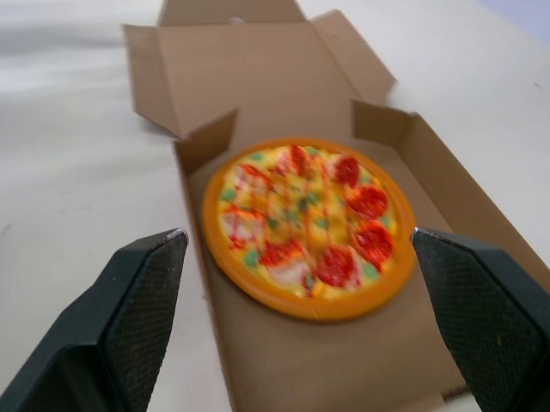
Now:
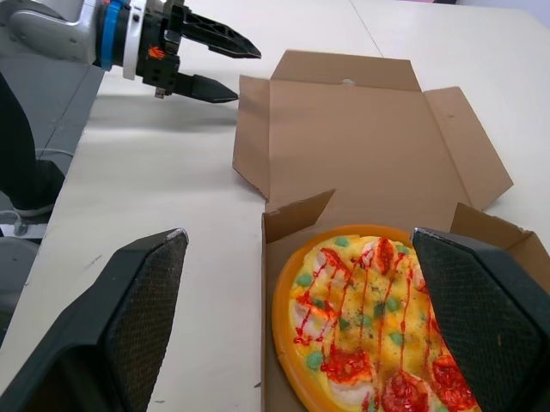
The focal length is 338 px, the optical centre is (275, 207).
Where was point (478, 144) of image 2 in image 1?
[363, 56]
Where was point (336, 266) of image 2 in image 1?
[254, 175]
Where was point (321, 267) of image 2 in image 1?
[241, 180]
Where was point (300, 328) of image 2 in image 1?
[232, 235]
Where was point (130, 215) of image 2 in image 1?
[33, 179]
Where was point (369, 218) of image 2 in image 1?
[279, 134]
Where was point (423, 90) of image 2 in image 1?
[308, 19]
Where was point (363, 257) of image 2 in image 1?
[278, 164]
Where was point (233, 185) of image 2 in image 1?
[139, 130]
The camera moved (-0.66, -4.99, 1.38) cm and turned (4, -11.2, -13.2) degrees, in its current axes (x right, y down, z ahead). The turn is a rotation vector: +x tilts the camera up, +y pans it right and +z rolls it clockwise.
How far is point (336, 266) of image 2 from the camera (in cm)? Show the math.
Same point in image 1: (254, 175)
Lens distortion: small
With the camera's turn undone = (254, 175) rotated by (-4, 11.2, 13.2) degrees = (325, 202)
Shift in y = 202 − 266 = -64 px
Pixels from centre = 202 − 207 = -5 px
Depth = (focal length × move down − pixels from centre × move ahead) / shift = (338 × (-4.99) − (-5) × 1.38) / (-64) = (-1686.62 − (-6.9)) / (-64) = -1679.72 / (-64) = 26.2 cm
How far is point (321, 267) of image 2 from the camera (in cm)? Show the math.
Same point in image 1: (241, 180)
Lens distortion: small
With the camera's turn undone = (241, 180) rotated by (-4, 11.2, 13.2) degrees = (311, 204)
Shift in y = 204 − 267 = -63 px
Pixels from centre = 204 − 207 = -3 px
Depth = (focal length × move down − pixels from centre × move ahead) / shift = (338 × (-4.99) − (-3) × 1.38) / (-63) = (-1686.62 − (-4.14)) / (-63) = -1682.48 / (-63) = 26.7 cm
